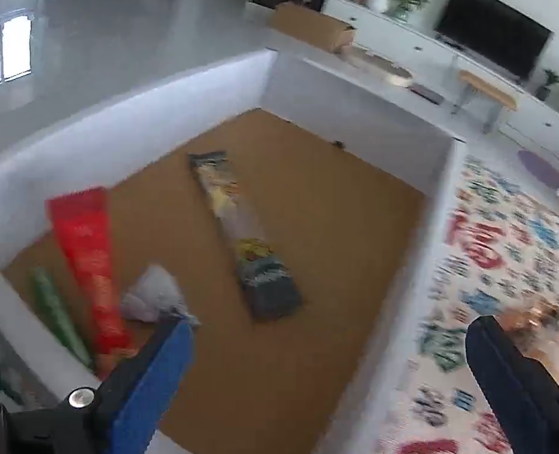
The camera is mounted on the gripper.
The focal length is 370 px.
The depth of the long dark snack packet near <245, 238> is 34.6 centimeters.
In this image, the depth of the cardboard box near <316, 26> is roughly 250.0 centimeters.
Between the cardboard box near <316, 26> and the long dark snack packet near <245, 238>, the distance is 265.8 centimeters.
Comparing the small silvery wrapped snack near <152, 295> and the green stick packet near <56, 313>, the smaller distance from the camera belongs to the green stick packet.
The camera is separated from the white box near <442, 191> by 32.7 centimeters.
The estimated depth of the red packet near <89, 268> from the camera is 20.0 centimeters.
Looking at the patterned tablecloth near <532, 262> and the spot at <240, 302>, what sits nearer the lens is the spot at <240, 302>.
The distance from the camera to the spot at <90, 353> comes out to 22.9 centimeters.
